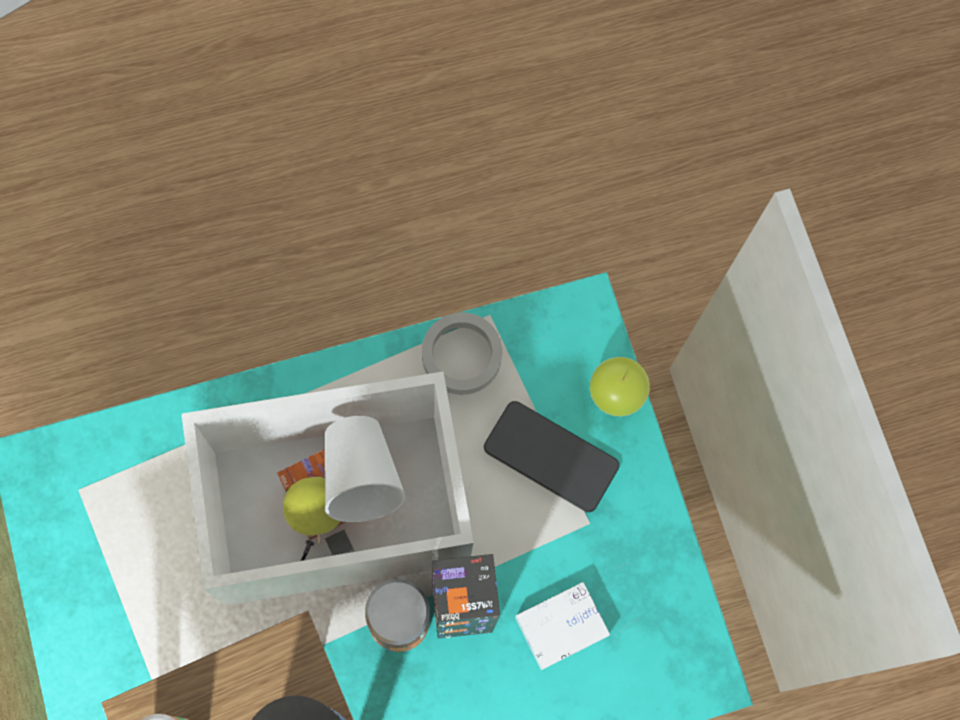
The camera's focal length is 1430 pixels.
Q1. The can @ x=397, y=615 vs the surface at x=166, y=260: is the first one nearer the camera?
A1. Yes

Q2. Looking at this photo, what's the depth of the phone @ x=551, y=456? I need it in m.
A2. 1.78 m

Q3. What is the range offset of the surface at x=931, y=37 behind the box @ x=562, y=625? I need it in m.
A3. 1.07 m

